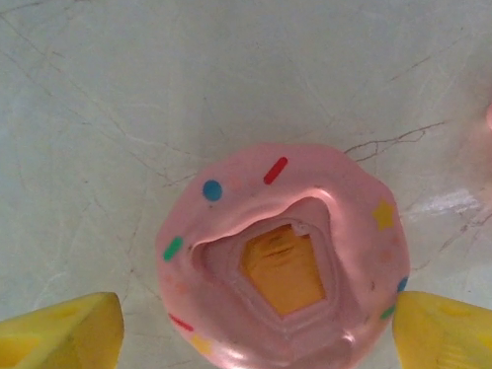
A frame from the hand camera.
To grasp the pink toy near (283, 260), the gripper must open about 59 mm.
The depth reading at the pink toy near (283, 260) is 95 mm.
